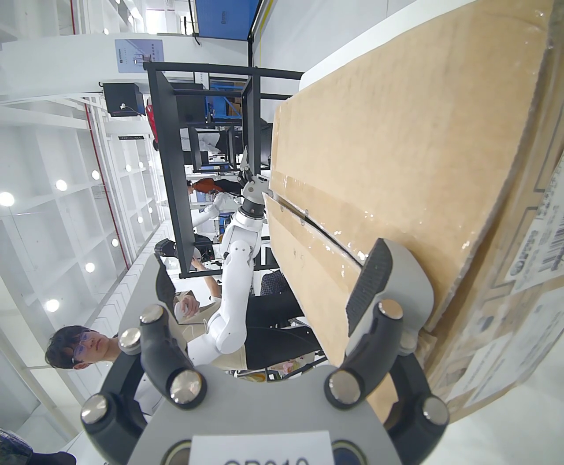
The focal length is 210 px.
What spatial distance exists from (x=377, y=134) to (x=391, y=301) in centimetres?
8.5

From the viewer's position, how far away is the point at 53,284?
3216mm

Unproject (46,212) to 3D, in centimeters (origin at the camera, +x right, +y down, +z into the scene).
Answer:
(-361.4, -38.4, 316.4)

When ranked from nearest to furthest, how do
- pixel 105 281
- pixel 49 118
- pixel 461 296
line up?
pixel 461 296 < pixel 49 118 < pixel 105 281

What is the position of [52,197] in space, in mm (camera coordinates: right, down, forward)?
(-3626, -625, 3277)

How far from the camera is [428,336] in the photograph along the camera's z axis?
95mm

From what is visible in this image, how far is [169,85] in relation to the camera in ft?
2.543

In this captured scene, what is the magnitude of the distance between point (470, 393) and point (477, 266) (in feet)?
0.386

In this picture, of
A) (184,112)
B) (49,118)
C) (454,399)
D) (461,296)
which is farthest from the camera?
(49,118)

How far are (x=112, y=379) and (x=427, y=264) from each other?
123 millimetres

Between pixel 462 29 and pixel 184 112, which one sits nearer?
pixel 462 29

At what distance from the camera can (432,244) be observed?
8.6 cm

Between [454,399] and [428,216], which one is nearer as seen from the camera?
[428,216]

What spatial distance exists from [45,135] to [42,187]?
86.2cm

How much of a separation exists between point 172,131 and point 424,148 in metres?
0.924

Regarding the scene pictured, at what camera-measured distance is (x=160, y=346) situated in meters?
0.067

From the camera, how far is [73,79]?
2.711 meters

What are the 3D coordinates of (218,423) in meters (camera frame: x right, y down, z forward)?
(-0.014, 0.045, 0.051)

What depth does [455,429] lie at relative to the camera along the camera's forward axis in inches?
9.47

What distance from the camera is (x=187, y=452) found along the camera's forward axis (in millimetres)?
46

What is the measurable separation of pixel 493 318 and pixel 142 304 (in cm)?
15.2

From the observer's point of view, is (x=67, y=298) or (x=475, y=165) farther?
(x=67, y=298)

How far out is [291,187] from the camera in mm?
253
